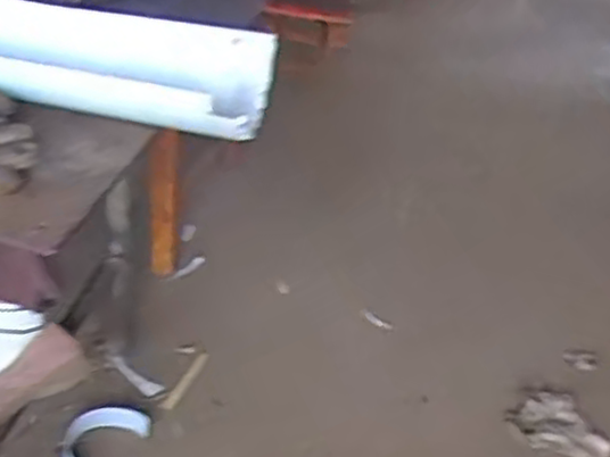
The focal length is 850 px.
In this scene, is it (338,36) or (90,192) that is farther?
(338,36)

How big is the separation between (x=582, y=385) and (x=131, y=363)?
722mm

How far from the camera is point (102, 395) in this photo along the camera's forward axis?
128.2 centimetres

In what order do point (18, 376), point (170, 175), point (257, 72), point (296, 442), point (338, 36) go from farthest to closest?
point (338, 36) > point (170, 175) > point (296, 442) > point (18, 376) > point (257, 72)

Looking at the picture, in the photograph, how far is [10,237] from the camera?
1.724 feet

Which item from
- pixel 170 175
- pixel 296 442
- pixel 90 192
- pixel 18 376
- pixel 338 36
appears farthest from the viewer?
pixel 338 36

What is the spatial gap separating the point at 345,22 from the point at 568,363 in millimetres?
1197

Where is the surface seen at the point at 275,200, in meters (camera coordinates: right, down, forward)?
(-0.066, -0.062, 1.890)

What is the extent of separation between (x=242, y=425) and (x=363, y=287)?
0.489 m

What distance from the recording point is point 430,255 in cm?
185.7

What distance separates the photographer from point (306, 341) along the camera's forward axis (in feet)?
4.598

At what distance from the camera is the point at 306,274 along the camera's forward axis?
159.3 cm

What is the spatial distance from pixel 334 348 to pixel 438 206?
2.033ft

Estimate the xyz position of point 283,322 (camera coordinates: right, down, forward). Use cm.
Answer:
(-3.7, 16.1, 145.2)

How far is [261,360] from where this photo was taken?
135.9 centimetres

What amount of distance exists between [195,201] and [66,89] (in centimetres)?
112.5

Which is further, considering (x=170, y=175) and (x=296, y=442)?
(x=170, y=175)

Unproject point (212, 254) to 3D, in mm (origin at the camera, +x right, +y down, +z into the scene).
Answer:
(-173, 48, 1569)

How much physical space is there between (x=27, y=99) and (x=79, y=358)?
1.451 ft

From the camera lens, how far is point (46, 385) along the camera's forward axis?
0.972m

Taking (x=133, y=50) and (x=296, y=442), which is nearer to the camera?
(x=133, y=50)

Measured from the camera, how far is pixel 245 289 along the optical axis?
58.61 inches

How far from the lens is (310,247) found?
1660 millimetres
